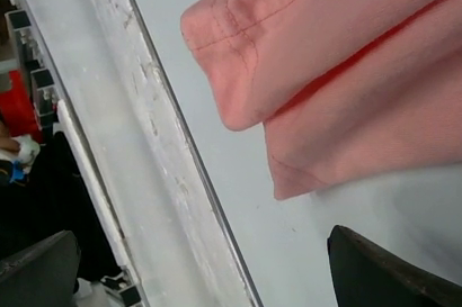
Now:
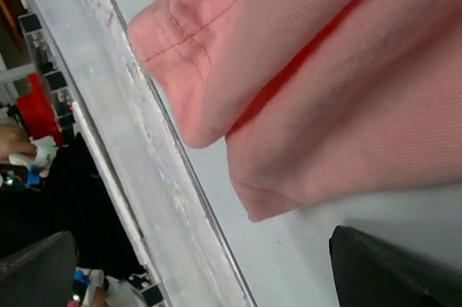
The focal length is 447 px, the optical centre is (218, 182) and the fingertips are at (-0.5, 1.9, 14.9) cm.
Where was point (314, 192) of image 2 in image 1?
[343, 172]
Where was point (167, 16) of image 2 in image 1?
[224, 11]
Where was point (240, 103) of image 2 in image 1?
[291, 90]
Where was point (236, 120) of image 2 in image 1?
[281, 106]
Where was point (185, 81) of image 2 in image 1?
[230, 70]
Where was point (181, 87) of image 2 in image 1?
[226, 75]
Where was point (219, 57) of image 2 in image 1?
[268, 51]
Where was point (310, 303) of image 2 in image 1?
[319, 285]
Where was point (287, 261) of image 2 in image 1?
[300, 245]
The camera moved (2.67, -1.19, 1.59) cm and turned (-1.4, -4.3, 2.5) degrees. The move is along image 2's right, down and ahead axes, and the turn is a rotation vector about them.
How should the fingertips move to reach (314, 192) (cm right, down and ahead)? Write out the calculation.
In image 1: (343, 172)
Lens distortion: small
Corrected for the turn = (343, 172) rotated by (1.4, 4.3, -2.5) degrees = (379, 154)
Parallax in x = 379 − 314 = 65 px
Pixels from centre = 379 − 218 = 161 px
Depth = (focal length × move right − pixels from centre × move ahead) / parallax = (447 × 2.67 − 161 × 1.59) / 65 = (1193.49 − 255.99) / 65 = 937.5 / 65 = 14.4 cm
Right of the camera = (x − centre x) × depth / focal length = (314 − 218) × 14.4 / 447 = 3.1 cm
Down from the camera = (y − centre y) × depth / focal length = (192 − 182) × 14.4 / 447 = 0.3 cm
From the fingertips = (right, down, depth) − fingertips = (3.1, 0.3, 14.4) − (-0.5, 1.9, 14.9) = (3.6, -1.6, -0.5) cm
Is that point where the fingertips would close? maybe
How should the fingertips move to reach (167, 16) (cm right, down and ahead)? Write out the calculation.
In image 1: (224, 11)
Lens distortion: small
Corrected for the turn = (224, 11) rotated by (1.4, 4.3, -2.5) degrees = (250, -3)
Parallax in x = 250 − 167 = 83 px
Pixels from centre = 250 − 218 = 32 px
Depth = (focal length × move right − pixels from centre × move ahead) / parallax = (447 × 2.67 − 32 × 1.59) / 83 = (1193.49 − 50.88) / 83 = 1142.61 / 83 = 13.8 cm
Right of the camera = (x − centre x) × depth / focal length = (167 − 218) × 13.8 / 447 = -1.6 cm
Down from the camera = (y − centre y) × depth / focal length = (16 − 182) × 13.8 / 447 = -5.1 cm
From the fingertips = (right, down, depth) − fingertips = (-1.6, -5.1, 13.8) − (-0.5, 1.9, 14.9) = (-1.1, -7.0, -1.1) cm
Is that point where the fingertips would close? no
